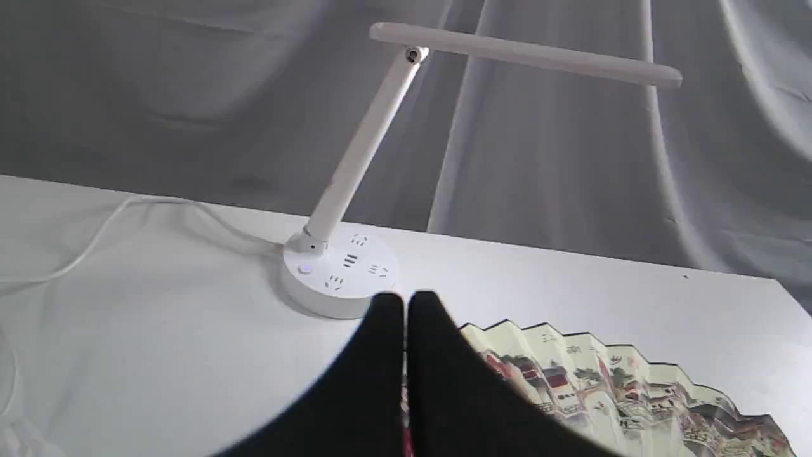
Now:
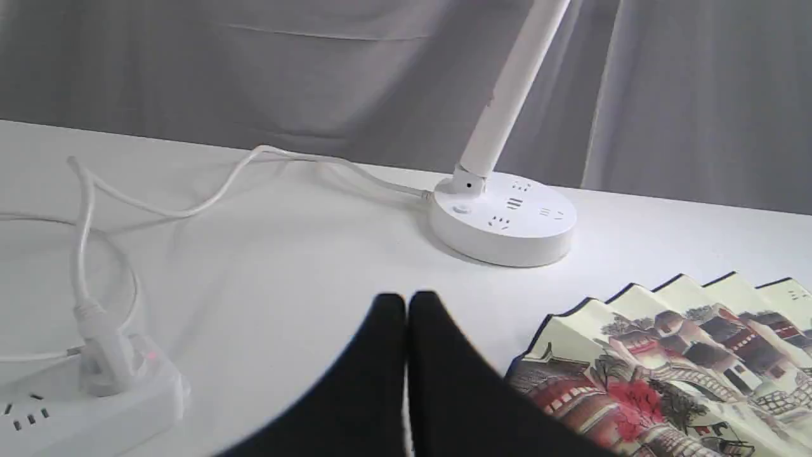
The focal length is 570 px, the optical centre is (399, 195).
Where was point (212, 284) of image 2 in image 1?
[81, 351]
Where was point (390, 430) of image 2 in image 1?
on the gripper
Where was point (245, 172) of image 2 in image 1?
[113, 224]
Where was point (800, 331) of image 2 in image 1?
[540, 372]
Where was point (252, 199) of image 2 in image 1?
[119, 252]
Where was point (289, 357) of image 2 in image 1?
[147, 421]
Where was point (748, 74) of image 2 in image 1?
[580, 96]
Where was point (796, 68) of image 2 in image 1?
[618, 94]
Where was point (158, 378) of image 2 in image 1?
out of view
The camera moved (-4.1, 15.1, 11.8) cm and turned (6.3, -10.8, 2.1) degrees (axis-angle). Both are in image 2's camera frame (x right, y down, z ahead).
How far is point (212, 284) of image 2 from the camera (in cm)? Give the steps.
Same point in image 1: (81, 351)
Lens distortion: small
With the camera's turn undone = (81, 351) rotated by (-6.3, 10.8, -2.1) degrees = (208, 414)
Disparity in y = 414 − 284 = 130 px
Pixels from centre = 414 − 195 = 219 px
Depth = (focal length × move down − pixels from centre × move ahead) / disparity = (570 × 15.1 − 219 × 11.8) / 130 = (8607 − 2584.2) / 130 = 6022.8 / 130 = 46.3 cm
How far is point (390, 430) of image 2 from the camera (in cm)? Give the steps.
Same point in image 1: it moves with the camera, so can't triangulate
Depth by eye ≈ 6.7 cm
